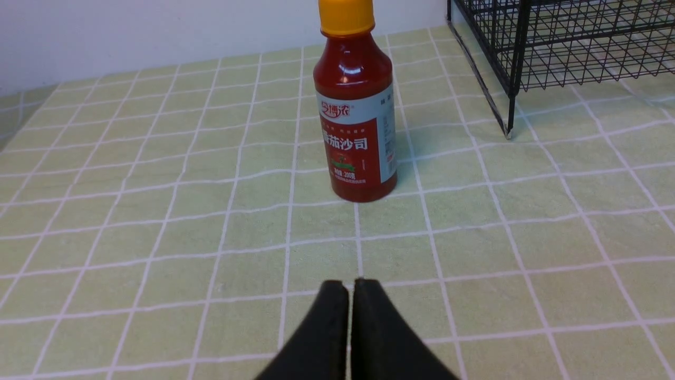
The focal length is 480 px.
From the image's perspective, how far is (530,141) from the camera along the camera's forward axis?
1.231 feet

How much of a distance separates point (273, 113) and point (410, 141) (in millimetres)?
142

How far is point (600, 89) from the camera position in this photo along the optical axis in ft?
1.366

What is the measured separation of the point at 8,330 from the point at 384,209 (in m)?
0.256

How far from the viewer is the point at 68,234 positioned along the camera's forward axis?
1.192ft

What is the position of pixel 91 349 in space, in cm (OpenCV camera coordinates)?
(-14.7, 9.0, 28.3)

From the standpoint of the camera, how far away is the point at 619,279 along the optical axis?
0.273m

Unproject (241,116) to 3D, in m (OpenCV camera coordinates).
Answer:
(-0.095, -0.077, 0.461)

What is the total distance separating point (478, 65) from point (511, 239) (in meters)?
0.232

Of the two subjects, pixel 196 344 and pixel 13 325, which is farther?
pixel 13 325

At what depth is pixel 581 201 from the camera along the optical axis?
0.322m

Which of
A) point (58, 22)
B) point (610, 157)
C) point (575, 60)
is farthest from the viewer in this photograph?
point (58, 22)

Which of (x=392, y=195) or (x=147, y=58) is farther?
(x=147, y=58)

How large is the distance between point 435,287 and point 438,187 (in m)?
0.090

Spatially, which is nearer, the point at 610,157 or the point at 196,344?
the point at 196,344

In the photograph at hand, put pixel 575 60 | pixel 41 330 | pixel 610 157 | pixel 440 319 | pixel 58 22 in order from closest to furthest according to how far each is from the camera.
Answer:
pixel 440 319
pixel 41 330
pixel 610 157
pixel 575 60
pixel 58 22

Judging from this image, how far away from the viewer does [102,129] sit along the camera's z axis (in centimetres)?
47.7

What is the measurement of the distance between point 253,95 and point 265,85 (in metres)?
0.022

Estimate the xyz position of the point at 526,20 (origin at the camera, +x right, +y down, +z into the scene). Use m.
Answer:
(0.121, -0.115, 0.312)

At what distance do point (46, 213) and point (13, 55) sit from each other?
280 millimetres

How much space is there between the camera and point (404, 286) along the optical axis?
0.289m

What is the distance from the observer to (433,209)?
333mm

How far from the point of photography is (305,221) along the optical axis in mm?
340
